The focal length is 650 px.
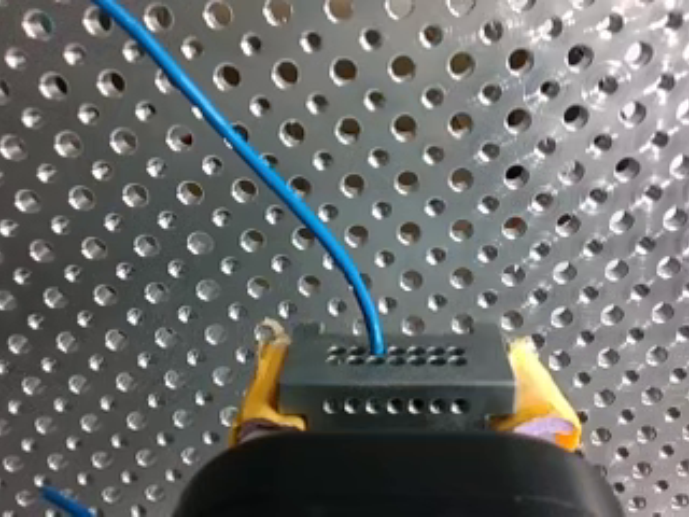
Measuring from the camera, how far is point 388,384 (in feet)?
0.36

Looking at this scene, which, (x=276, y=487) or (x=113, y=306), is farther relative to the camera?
(x=113, y=306)

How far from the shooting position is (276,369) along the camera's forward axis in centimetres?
12.4

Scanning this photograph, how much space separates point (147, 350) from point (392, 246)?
0.11 metres

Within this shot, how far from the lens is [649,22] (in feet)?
0.70

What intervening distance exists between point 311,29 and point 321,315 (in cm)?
10.7

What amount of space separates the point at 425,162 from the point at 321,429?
0.14 meters

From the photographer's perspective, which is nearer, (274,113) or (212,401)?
(274,113)

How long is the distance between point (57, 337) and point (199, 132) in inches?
4.17

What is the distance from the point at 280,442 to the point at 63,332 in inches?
8.43

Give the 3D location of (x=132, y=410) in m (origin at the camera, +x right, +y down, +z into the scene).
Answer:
(-0.090, 0.065, 0.283)

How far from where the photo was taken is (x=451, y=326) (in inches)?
10.24

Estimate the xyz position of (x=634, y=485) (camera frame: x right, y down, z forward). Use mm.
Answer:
(133, 104, 288)

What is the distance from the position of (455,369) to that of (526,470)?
1.40 inches

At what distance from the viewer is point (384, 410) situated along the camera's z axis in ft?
0.36

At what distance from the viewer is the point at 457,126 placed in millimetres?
234

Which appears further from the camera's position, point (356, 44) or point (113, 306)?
point (113, 306)

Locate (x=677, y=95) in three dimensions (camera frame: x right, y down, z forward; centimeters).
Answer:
(11.6, -5.7, 22.2)

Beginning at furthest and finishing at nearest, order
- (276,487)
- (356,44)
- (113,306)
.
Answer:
1. (113,306)
2. (356,44)
3. (276,487)

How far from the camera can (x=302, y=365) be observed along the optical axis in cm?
11.6

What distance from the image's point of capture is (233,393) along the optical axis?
277mm

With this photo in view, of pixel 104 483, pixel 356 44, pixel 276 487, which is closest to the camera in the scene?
pixel 276 487

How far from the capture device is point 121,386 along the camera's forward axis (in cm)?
27.9
